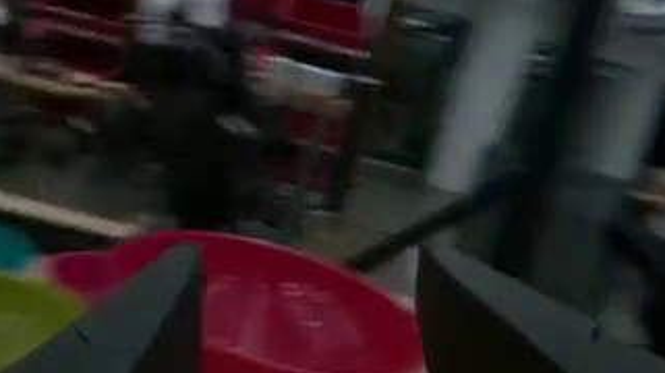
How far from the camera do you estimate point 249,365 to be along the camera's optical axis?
403mm

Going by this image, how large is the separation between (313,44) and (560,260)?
82.35 inches

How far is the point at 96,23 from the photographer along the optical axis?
3.41 metres

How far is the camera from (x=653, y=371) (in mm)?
70

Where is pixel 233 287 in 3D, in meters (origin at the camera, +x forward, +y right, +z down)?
(0.587, -0.089, 0.088)

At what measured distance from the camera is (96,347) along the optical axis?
67 mm

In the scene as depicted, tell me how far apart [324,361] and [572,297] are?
1.65m

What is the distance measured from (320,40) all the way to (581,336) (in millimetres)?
3771

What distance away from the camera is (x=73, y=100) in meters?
2.55

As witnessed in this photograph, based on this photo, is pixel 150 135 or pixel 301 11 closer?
pixel 150 135

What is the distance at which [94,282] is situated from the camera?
63.4 cm

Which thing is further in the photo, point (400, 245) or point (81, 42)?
point (81, 42)

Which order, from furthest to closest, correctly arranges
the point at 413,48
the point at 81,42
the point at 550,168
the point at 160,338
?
1. the point at 413,48
2. the point at 81,42
3. the point at 550,168
4. the point at 160,338

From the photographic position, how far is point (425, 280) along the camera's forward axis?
0.339 feet

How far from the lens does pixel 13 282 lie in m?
0.49

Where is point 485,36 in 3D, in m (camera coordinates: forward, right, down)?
(5.185, 1.144, -1.143)

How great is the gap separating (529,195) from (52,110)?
298.1 centimetres

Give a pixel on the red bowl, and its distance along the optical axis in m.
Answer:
(288, 330), 0.589 m
